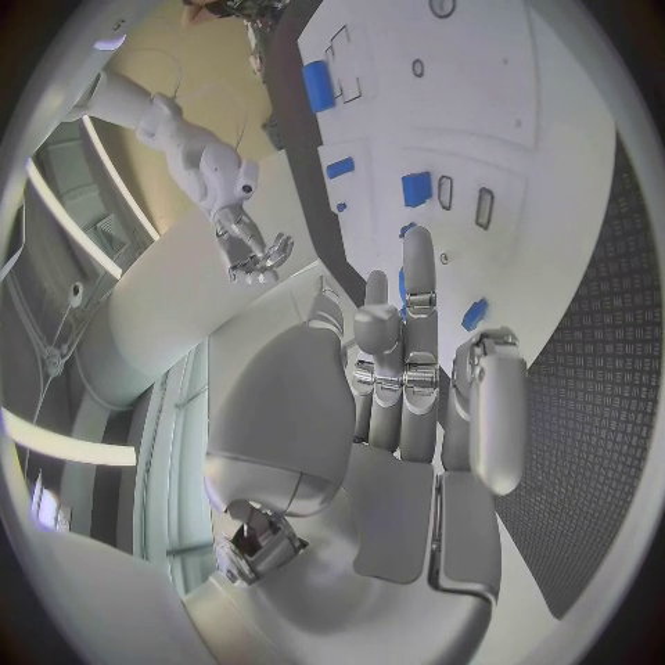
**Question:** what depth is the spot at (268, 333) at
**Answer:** Approx. 56.8 in.

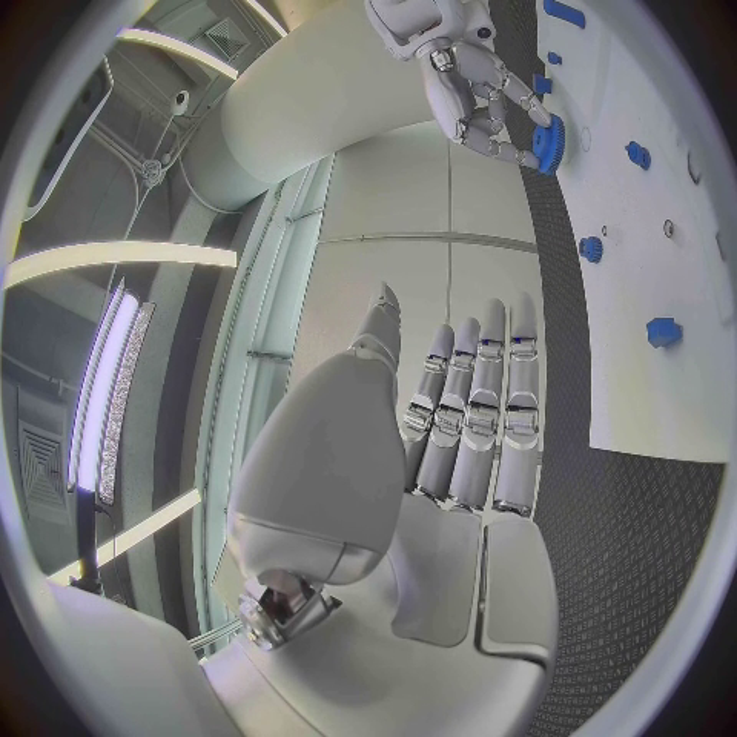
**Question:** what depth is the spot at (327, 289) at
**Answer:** Approx. 48.3 in.

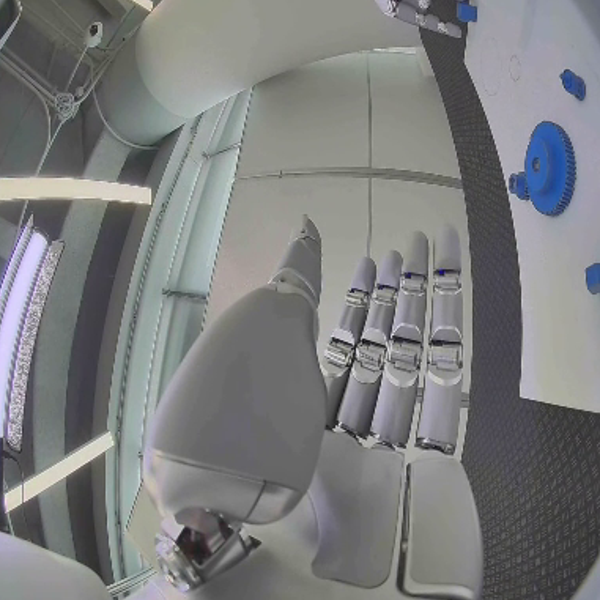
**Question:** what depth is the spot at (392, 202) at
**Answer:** Approx. 37.9 in.

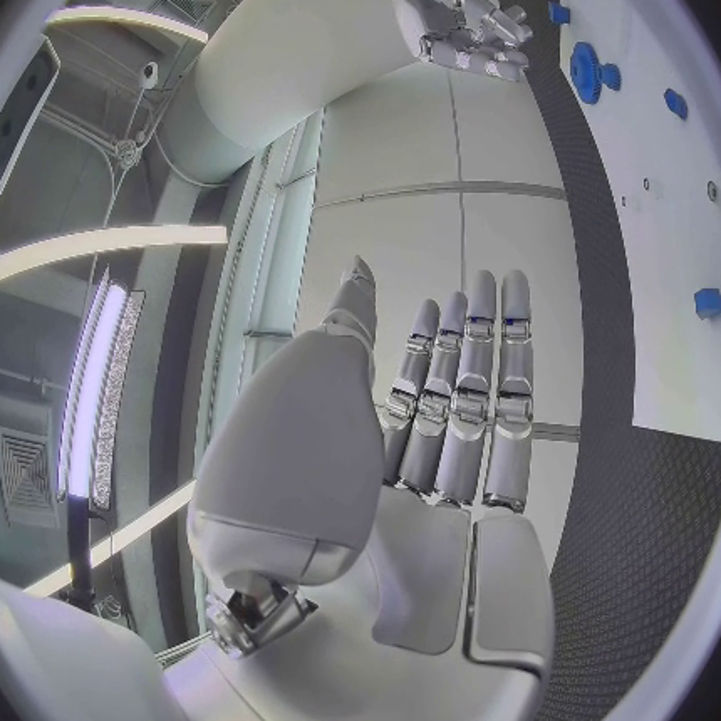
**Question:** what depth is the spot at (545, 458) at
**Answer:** Approx. 28.2 in.

